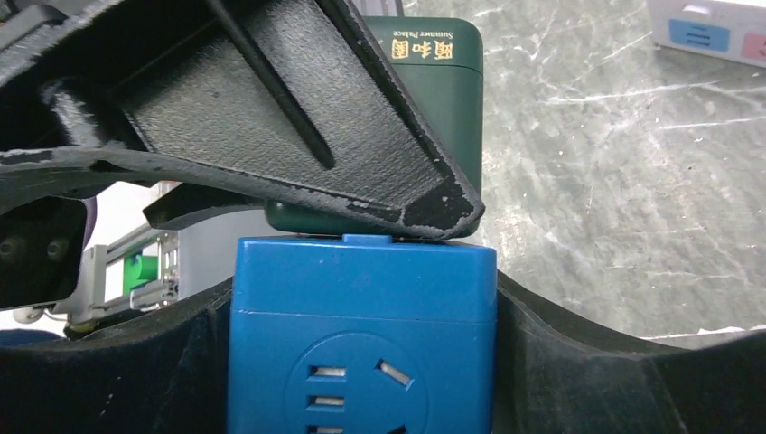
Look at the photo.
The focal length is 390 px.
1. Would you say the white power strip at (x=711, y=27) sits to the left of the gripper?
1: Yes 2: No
2: No
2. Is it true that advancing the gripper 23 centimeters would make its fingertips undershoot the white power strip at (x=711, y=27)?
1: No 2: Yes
1: No
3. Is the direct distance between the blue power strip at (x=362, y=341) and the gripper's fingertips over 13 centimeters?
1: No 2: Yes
1: No
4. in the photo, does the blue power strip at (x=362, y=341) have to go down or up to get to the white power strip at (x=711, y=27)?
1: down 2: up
2: up
